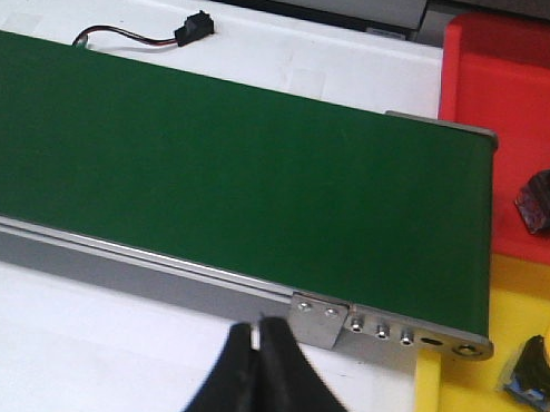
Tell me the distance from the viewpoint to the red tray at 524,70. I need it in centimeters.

Its depth is about 53.1 cm.

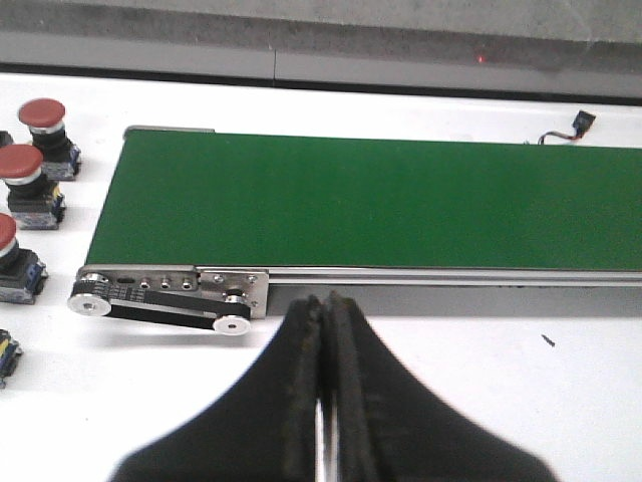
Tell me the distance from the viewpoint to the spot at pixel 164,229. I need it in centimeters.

Its depth is about 36.8 cm.

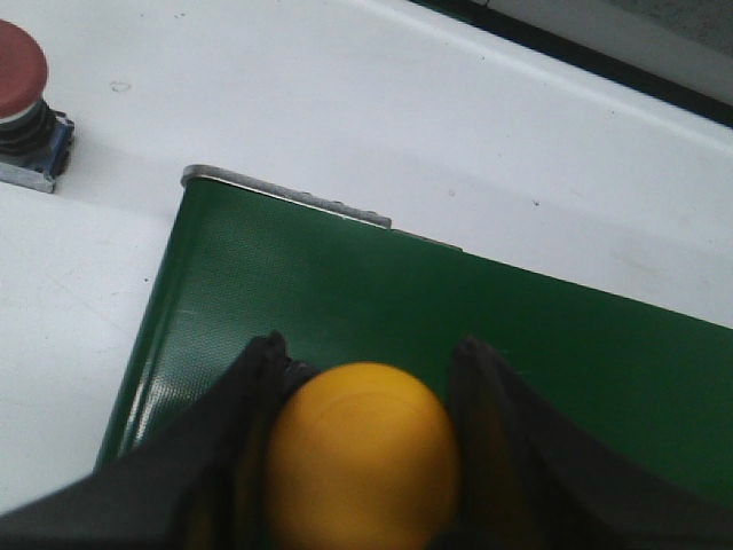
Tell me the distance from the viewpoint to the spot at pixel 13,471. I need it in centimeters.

Its depth is about 22.2 cm.

